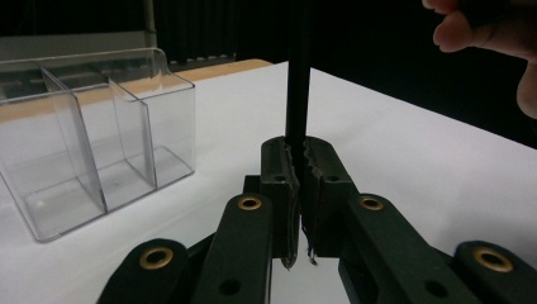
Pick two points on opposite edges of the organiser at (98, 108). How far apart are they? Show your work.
Physical span ≈ 12.0 cm
Edge pixels: (90, 55), (105, 214)
Span in the image = √((105 − 90)² + (214 − 55)²) = 160 px
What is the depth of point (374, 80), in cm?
75.3
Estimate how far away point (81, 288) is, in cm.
16.2
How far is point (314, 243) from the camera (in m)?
0.083
